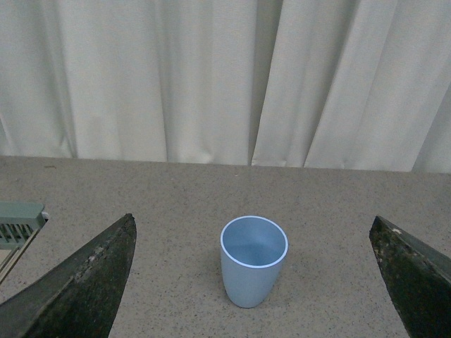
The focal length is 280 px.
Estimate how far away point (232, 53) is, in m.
0.53
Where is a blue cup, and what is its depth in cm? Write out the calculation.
Position in the image: (254, 243)
Edge pixels: (254, 216), (254, 306)
Span in pixels = 306 − 216 = 90 px
True span ≈ 11.5 cm
Distance = focal length × true span / span in pixels = 280 × 11.5 / 90 = 35.8 cm
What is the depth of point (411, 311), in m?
0.08
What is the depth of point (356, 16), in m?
0.48
